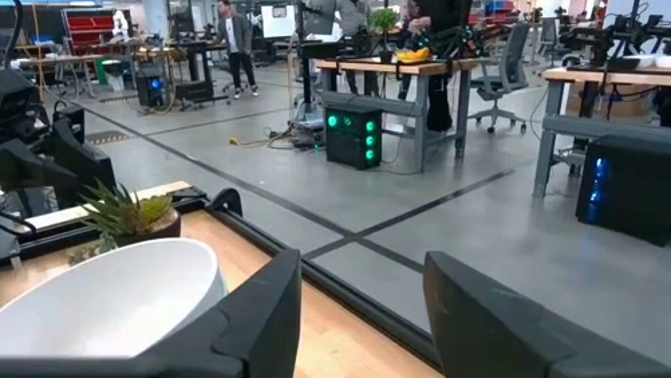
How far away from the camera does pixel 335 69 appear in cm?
399.2

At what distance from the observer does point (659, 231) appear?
8.355 feet

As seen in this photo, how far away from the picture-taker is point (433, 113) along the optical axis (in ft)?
13.471

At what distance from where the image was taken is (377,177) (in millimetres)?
3696

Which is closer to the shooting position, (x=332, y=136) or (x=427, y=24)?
(x=427, y=24)

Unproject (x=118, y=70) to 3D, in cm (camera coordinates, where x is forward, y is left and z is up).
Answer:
(608.1, 312.8, 170.6)

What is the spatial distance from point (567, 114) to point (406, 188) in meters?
1.252

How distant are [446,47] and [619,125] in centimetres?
136.7

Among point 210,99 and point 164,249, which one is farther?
point 210,99

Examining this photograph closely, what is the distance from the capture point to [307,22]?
14.048 feet

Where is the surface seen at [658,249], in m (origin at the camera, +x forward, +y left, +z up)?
(2.483, -1.806, -0.344)

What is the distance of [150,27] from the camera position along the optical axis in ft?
18.875

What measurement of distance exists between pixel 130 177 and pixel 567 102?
139.52 inches

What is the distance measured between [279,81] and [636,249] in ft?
18.544

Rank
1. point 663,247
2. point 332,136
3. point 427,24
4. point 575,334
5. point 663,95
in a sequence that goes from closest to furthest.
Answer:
1. point 575,334
2. point 663,247
3. point 663,95
4. point 427,24
5. point 332,136

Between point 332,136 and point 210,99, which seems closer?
point 332,136

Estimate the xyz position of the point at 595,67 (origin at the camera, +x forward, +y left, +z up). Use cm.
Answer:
(266.3, -154.6, 72.1)

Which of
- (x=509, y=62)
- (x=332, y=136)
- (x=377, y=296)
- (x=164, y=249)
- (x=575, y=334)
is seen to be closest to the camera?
(x=575, y=334)

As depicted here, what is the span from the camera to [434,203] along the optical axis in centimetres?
317.1

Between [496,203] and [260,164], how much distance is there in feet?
7.141

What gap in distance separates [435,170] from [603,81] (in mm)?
1526

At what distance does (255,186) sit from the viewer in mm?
3599

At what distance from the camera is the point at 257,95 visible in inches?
260.50
